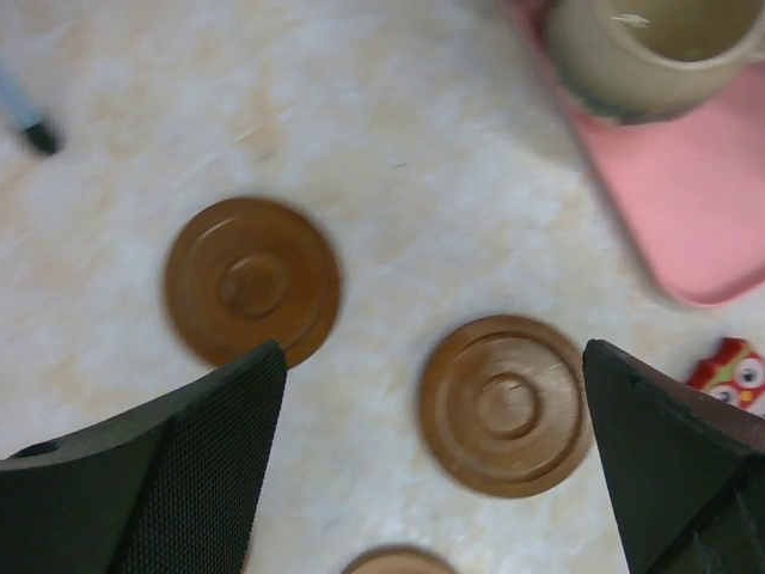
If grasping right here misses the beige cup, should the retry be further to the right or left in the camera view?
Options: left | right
right
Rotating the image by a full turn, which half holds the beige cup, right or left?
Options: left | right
right
